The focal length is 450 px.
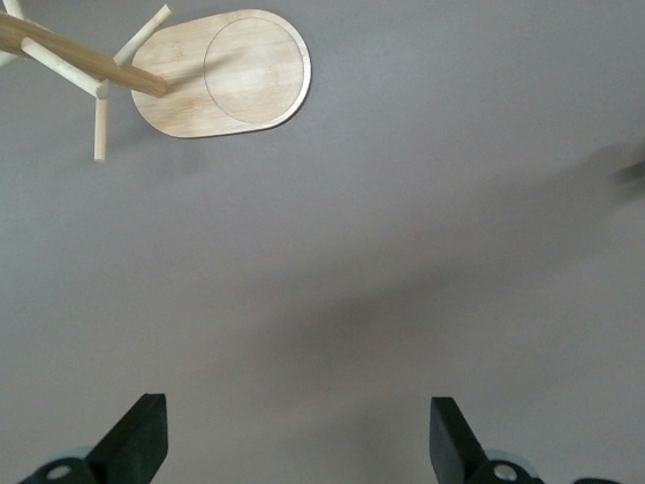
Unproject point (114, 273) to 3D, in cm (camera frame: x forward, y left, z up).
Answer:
(58.7, 27.3, -4.1)

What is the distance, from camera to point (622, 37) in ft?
1.65

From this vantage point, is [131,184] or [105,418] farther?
[105,418]

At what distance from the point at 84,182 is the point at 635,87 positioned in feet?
2.23

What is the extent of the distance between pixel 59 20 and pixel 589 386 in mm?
813

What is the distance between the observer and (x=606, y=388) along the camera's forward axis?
23.05 inches

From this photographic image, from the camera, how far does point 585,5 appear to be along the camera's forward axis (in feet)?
1.64

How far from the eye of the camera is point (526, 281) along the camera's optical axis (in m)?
0.56

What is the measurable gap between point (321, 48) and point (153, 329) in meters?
0.42

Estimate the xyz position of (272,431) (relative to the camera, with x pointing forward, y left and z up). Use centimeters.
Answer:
(62.0, 6.9, -26.2)

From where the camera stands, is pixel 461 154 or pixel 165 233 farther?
pixel 165 233

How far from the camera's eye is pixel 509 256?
55.8 centimetres

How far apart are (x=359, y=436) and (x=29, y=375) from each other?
0.47m

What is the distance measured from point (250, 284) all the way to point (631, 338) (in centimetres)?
50.0

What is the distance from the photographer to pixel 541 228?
0.55m

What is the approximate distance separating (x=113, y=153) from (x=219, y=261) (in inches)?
7.39

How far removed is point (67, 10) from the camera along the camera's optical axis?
52.8 centimetres

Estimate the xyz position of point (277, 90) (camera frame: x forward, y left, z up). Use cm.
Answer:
(52.9, 5.4, 18.0)

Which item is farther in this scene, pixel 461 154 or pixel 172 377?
pixel 172 377

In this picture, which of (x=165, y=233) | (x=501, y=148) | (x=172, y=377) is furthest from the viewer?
(x=172, y=377)

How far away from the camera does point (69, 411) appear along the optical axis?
2.061ft

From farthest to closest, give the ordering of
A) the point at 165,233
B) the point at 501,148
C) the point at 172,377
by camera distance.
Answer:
the point at 172,377 → the point at 165,233 → the point at 501,148

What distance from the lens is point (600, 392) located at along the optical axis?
587mm
